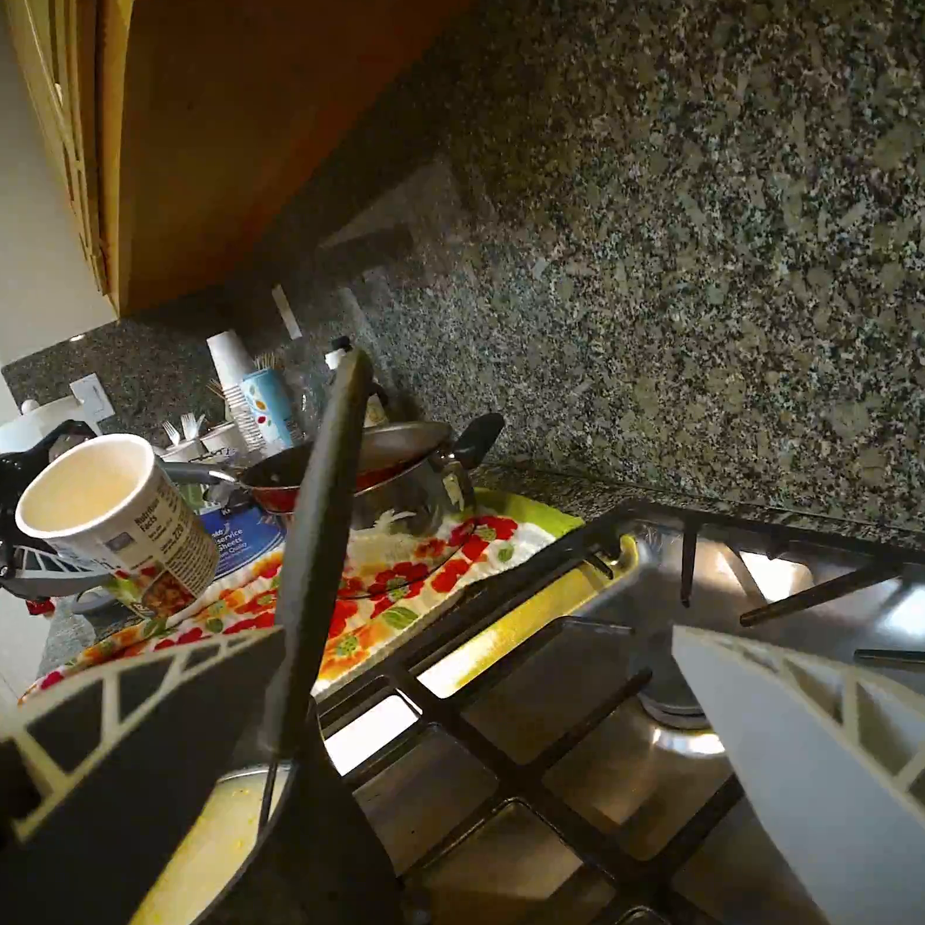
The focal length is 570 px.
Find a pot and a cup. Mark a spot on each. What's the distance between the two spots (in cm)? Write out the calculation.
Pot: pixel (412, 501), depth ≈ 51.7 cm
Cup: pixel (150, 561), depth ≈ 30.6 cm
Gap in the image plane ≈ 12.6 cm
Depth gap = 51.7 − 30.6 = 21.1 cm
Distance = √(gap in the image plane² + depth gap²) = √(12.6² + 21.1²) = 24.6 cm
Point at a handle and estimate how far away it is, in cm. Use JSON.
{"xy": [474, 440], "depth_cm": 51.4}
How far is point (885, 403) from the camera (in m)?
0.330
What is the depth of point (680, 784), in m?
0.230
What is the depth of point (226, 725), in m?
0.088
